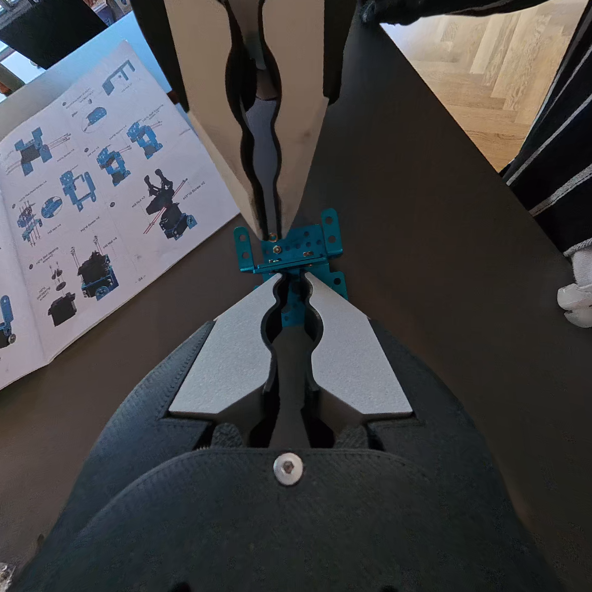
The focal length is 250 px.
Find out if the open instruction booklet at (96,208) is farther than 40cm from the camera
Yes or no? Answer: No.
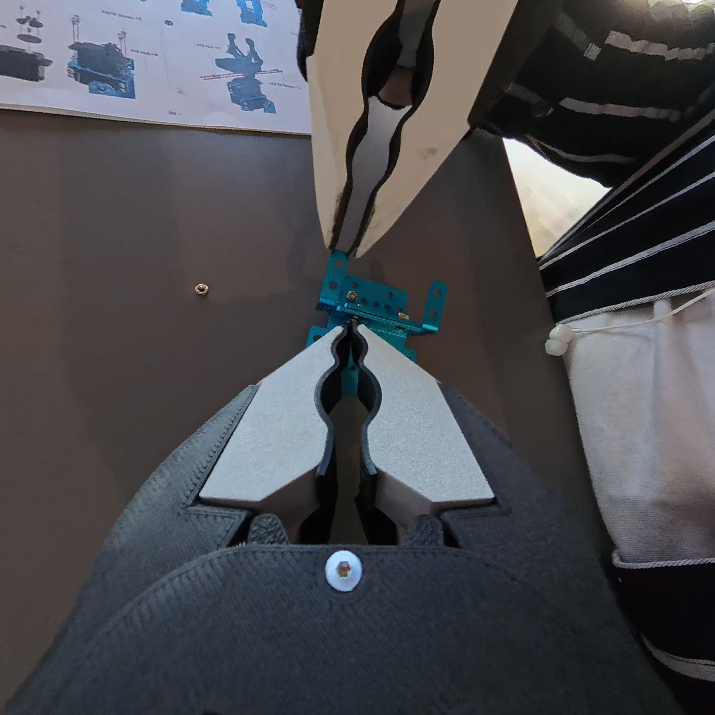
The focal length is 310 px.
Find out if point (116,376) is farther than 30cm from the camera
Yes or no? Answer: No.
